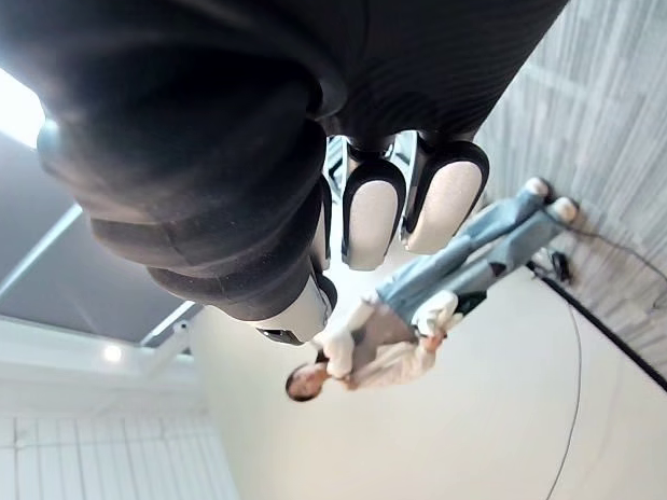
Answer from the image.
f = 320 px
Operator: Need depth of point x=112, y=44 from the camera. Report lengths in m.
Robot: 0.04
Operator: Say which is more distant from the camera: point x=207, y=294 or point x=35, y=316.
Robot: point x=35, y=316
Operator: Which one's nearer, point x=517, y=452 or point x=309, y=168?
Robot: point x=309, y=168
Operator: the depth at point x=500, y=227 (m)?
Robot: 1.41
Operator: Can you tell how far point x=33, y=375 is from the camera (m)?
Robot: 1.75
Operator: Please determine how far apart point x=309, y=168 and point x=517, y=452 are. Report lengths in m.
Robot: 2.11
